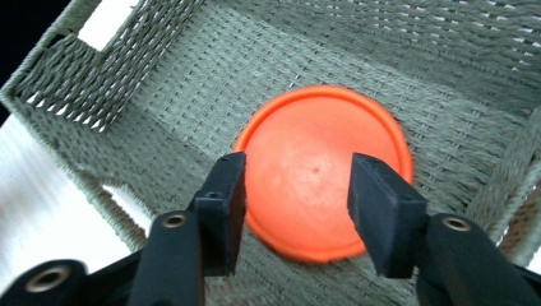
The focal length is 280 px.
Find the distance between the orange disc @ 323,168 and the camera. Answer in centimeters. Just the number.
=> 23.1
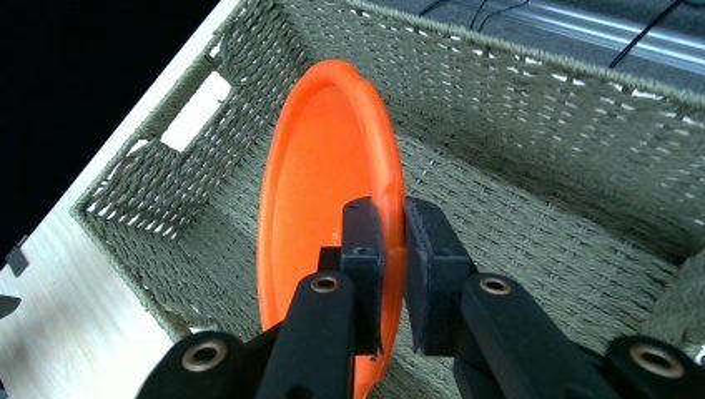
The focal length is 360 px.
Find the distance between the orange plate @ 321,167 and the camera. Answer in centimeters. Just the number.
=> 20.6
